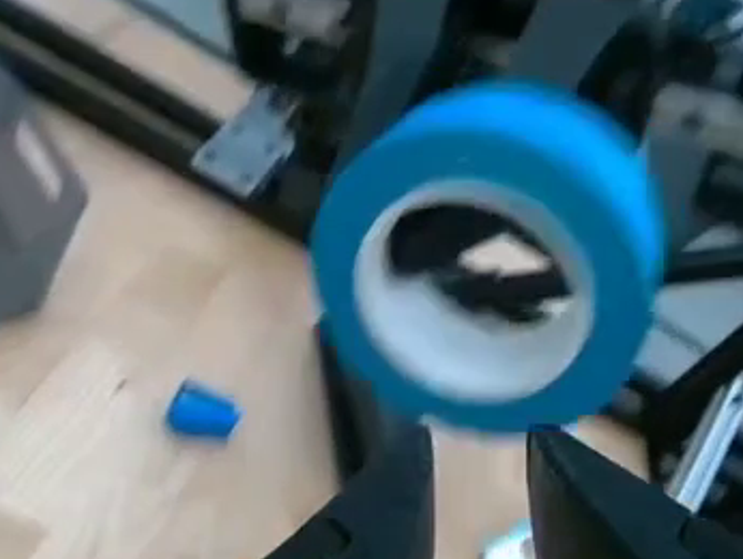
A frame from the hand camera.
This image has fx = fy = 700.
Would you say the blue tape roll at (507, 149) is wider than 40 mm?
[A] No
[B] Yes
B
